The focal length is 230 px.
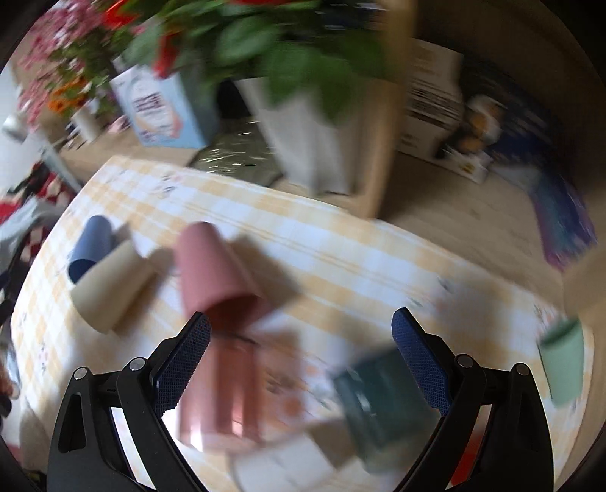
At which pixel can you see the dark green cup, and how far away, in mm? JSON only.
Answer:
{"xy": [379, 401], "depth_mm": 171}

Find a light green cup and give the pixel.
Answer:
(564,363)

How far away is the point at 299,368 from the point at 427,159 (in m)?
0.40

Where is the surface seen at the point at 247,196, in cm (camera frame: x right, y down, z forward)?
(-7.1, -7.7, 31.4)

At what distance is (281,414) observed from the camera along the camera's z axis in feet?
0.57

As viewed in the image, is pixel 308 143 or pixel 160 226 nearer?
pixel 308 143

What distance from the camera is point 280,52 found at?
10.8cm

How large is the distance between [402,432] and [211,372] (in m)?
0.19

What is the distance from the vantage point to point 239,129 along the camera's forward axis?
46.7cm

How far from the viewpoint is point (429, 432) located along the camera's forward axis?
146mm

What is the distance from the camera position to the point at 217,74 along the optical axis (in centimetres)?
18.0

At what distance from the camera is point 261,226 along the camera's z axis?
11.24 inches

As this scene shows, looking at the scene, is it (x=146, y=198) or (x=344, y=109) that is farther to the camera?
(x=146, y=198)

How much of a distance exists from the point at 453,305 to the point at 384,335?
9.0cm

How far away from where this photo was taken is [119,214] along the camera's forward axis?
1.085 feet

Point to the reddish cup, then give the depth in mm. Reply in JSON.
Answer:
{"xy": [224, 390], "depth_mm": 185}

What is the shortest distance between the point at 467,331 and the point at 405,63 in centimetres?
26.3

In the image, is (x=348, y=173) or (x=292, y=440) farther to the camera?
(x=348, y=173)

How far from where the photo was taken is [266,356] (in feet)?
0.68

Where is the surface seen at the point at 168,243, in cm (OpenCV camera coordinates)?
(-17.7, -1.1, 28.4)
